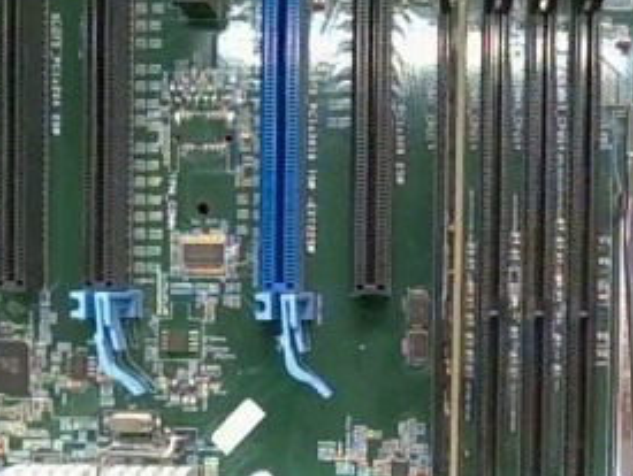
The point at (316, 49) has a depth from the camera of 21.6 cm.
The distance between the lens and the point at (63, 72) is 22.3 cm.
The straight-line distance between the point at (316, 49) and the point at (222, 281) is 5.8 cm.
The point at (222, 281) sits 21.5 cm from the camera.
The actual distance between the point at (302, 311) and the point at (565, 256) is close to 6.1 cm.
